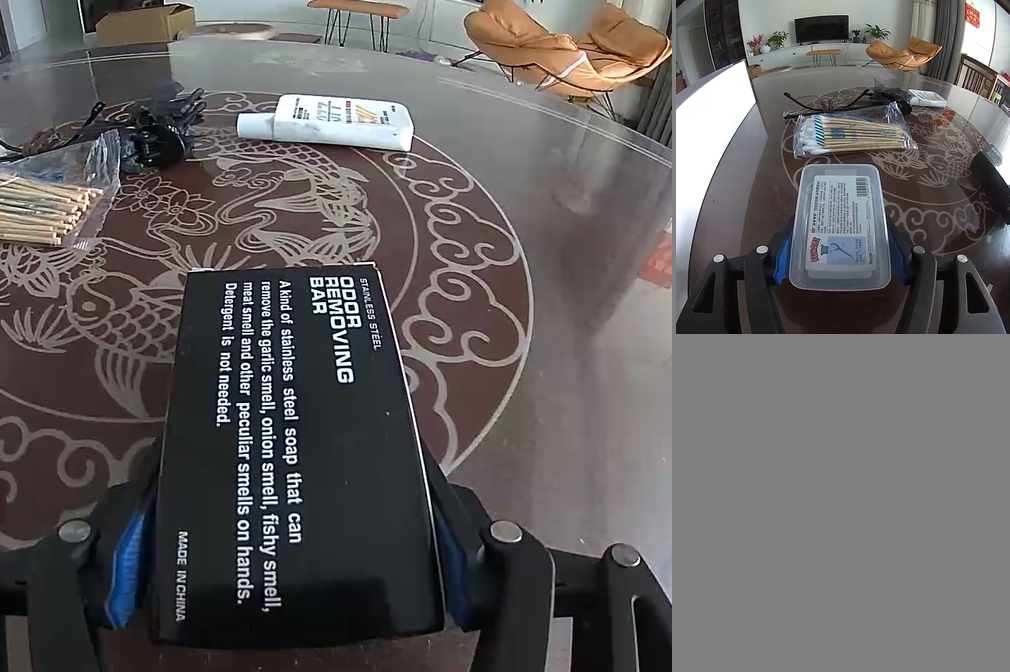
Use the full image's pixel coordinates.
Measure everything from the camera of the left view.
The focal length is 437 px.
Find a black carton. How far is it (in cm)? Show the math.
Position in the image: (300, 452)
Edges: (159, 462), (421, 452)
Size in the image = sqrt((421 - 159)^2 + (462 - 452)^2) = 262 px
Actual size ≈ 6.1 cm
Depth = focal length * actual size / size in the image = 437 * 6.1 / 262 = 10.2 cm
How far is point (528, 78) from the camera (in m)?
1.243
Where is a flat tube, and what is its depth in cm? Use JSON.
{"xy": [329, 124], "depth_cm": 23.3}
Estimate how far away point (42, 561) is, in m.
0.063
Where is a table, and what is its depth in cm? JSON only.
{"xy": [597, 247], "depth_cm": 19.3}
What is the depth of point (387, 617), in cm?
7.1
